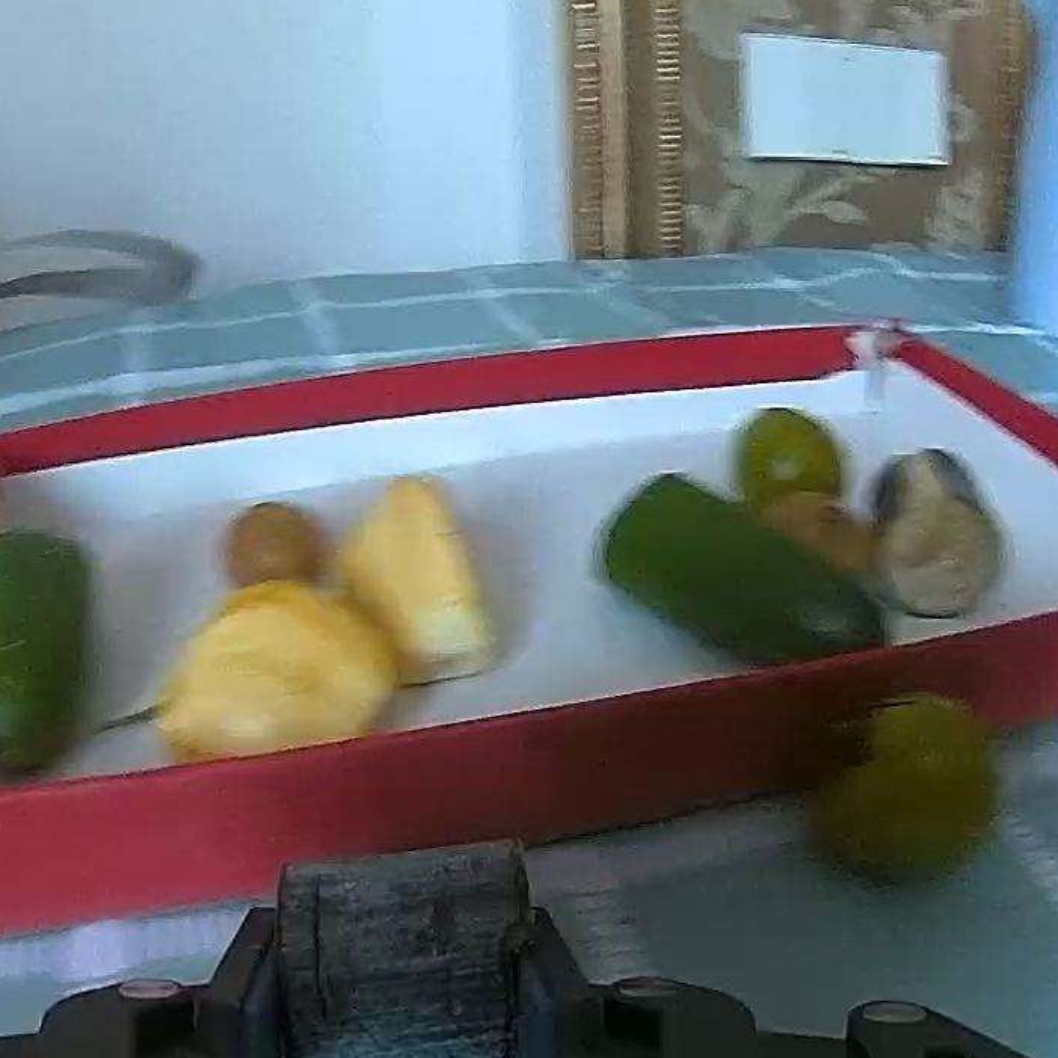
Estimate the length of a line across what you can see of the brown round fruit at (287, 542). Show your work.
Real size ≈ 2.5 cm
Edges: (225, 546), (324, 541)
Size in the image = √((324 - 225)² + (546 - 541)²) = 99 px
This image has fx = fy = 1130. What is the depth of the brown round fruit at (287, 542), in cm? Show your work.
Depth = focal length × real size / size in the image = 1130 × 2.5 / 99 = 28.5 cm
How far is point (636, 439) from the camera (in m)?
0.37
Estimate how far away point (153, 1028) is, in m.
0.10
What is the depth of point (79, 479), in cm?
33.9
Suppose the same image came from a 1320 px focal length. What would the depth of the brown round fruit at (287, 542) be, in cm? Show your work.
Depth = focal length × real size / size in the image = 1320 × 2.5 / 99 = 33.3 cm
